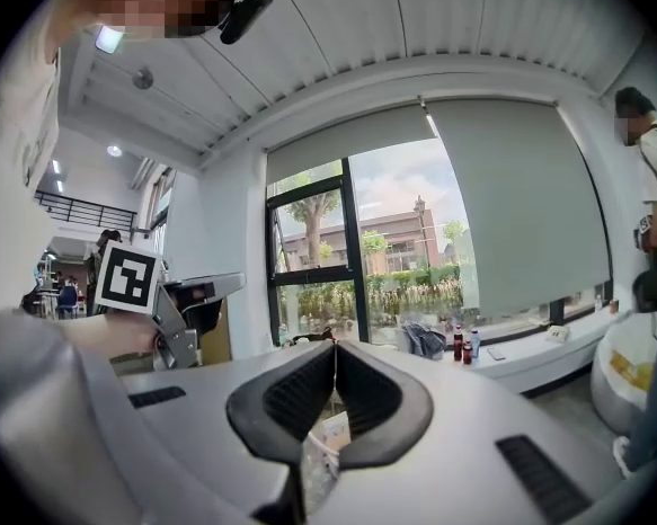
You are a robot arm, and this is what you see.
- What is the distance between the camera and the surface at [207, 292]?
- Around 0.181 m.
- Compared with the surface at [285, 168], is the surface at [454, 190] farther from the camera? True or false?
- False.
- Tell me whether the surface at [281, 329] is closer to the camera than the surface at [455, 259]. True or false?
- False.
